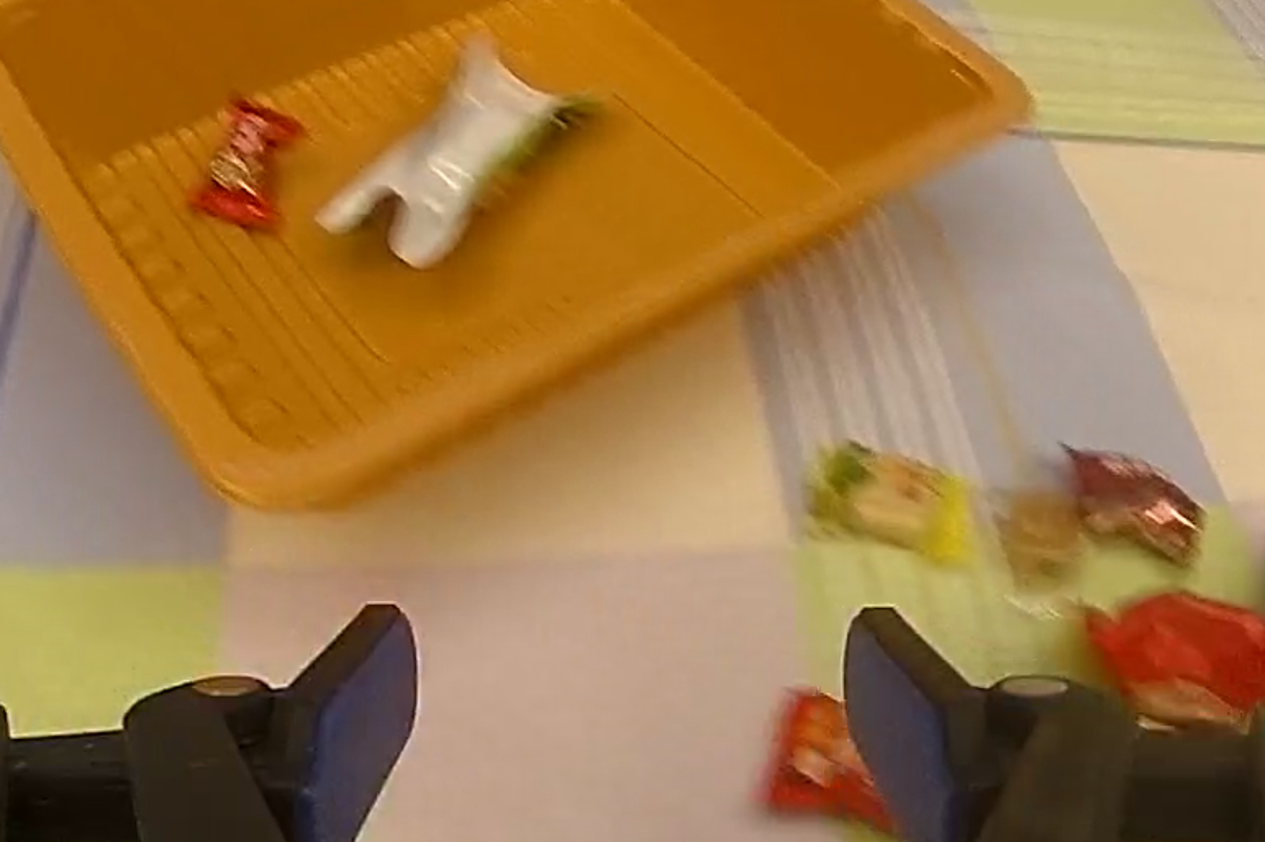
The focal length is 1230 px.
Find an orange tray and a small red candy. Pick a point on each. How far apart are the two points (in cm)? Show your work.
Orange tray: at (759, 77), depth ≈ 43.3 cm
Small red candy: at (240, 195), depth ≈ 36.4 cm
Offset in the image plane ≈ 17.5 cm
Depth offset = 43.3 - 36.4 = 6.9 cm
Distance = sqrt(offset in the image plane^2 + depth offset^2) = sqrt(17.5^2 + 6.9^2) = 18.8 cm
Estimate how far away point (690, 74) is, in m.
0.45
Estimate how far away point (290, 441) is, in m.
0.32
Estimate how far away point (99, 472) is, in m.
0.30
